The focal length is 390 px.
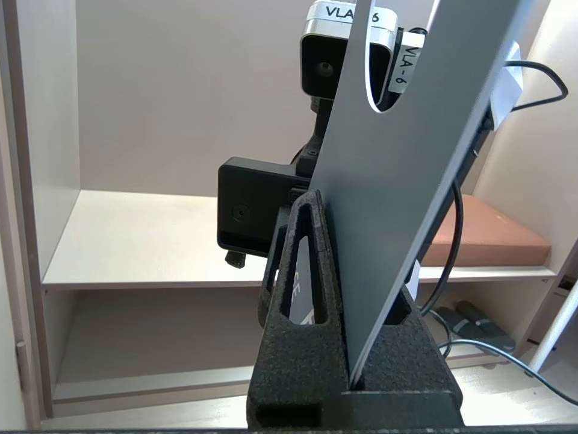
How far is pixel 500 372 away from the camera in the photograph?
135.3 centimetres

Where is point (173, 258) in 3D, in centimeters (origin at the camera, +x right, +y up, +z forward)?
(-27.5, -9.7, 91.8)

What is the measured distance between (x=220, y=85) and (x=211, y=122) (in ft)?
0.352

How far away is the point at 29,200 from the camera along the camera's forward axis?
0.666m

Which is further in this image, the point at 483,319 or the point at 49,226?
the point at 483,319

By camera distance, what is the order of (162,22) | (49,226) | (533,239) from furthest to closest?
(533,239) > (162,22) > (49,226)

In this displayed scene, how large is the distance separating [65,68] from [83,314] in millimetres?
646

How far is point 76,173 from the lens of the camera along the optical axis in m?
1.027

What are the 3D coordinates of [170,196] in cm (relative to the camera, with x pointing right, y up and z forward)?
(-36.6, 6.1, 119.0)

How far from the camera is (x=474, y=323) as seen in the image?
1.395 meters

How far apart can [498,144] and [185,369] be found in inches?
50.10

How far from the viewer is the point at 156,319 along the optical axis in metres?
1.147

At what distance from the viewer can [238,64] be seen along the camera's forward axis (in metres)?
1.095

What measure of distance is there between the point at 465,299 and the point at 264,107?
105.9 cm

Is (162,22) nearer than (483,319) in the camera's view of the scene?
Yes

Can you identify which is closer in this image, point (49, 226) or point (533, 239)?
point (49, 226)

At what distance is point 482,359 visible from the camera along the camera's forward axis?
1.356 metres

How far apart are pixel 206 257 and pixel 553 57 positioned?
1.248 m

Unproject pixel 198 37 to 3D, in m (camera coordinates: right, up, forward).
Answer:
(-0.243, 0.476, 1.036)

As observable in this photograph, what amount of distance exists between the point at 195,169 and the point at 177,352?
1.750 ft

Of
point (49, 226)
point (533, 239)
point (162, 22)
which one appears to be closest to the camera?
point (49, 226)

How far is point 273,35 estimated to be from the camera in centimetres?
109.0

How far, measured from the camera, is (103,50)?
0.987m
